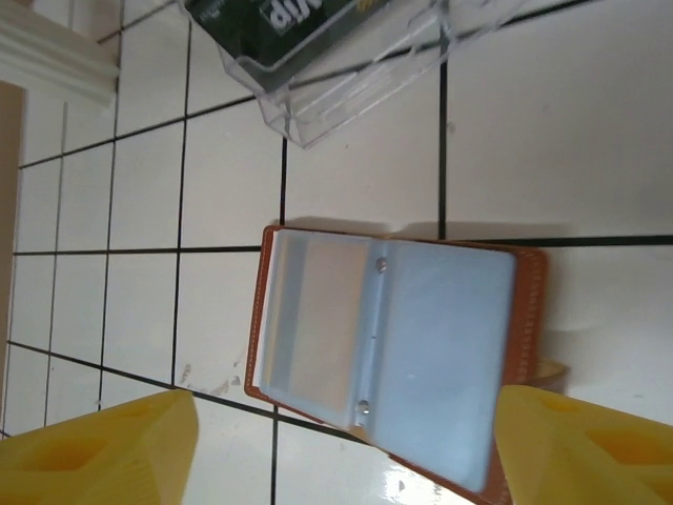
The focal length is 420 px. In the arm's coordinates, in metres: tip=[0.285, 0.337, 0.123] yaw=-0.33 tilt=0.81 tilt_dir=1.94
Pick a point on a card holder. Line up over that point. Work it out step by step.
Card holder: at (442, 337)
Spot straight below the gripper: (475, 362)
Error right in the picture ≈ -0.014 m
Error up in the picture ≈ 0.010 m
Picture right, in the arm's axes = (cos(yaw), sin(yaw)) = (cos(-0.33), sin(-0.33)) = (0.946, -0.324)
Picture up, in the arm's axes = (-sin(yaw), cos(yaw)) = (0.324, 0.946)
Move = error right · picture right + error up · picture up = -0.014 · (0.946, -0.324) + 0.010 · (0.324, 0.946) = (-0.010, 0.014) m
Goal = tip + move = (0.285, 0.337) + (-0.010, 0.014) = (0.275, 0.351) m
Distance to move = √((-0.010)² + 0.014²) = 0.017 m
Already lined up (within 0.02 m)? 0.017 < 0.02, so yes
